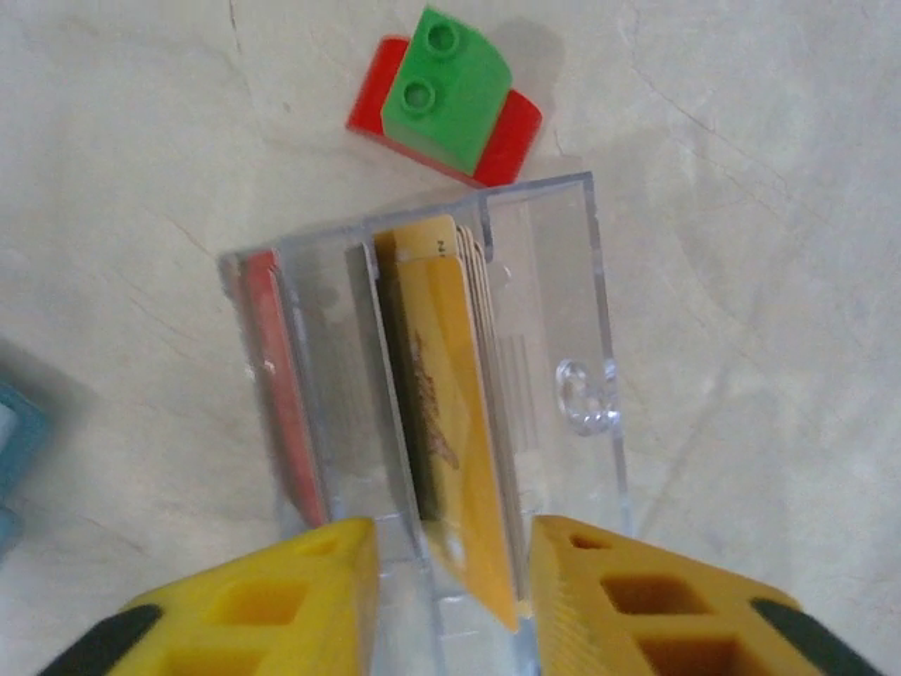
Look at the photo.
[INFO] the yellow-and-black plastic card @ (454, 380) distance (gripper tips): 4 cm.
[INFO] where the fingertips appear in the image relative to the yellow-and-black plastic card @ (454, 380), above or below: Below.
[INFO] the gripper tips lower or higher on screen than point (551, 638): Higher.
